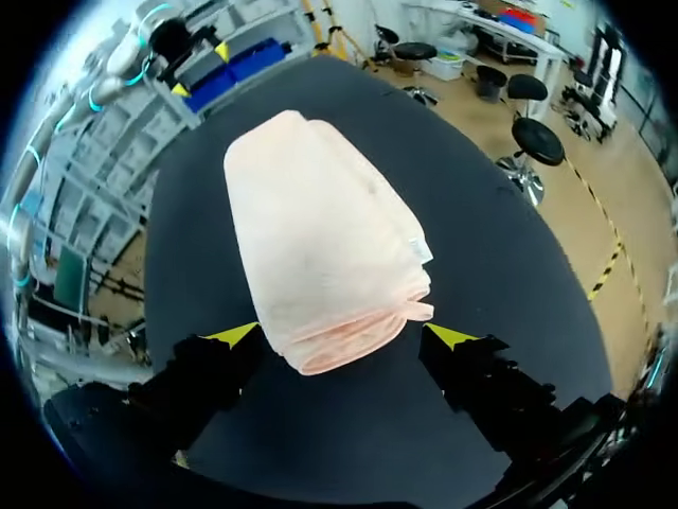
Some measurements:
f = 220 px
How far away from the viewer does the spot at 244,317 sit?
25.9cm
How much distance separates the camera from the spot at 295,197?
27.1cm
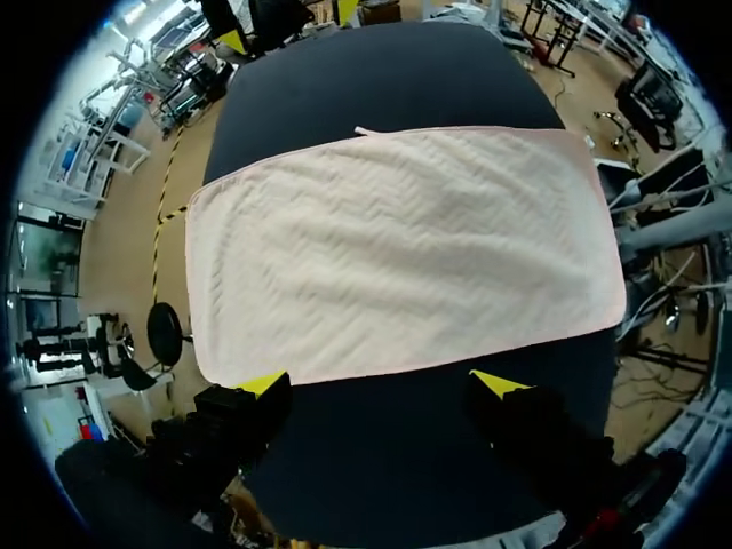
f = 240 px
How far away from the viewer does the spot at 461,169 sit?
29.1cm
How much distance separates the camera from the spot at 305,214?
30.9cm
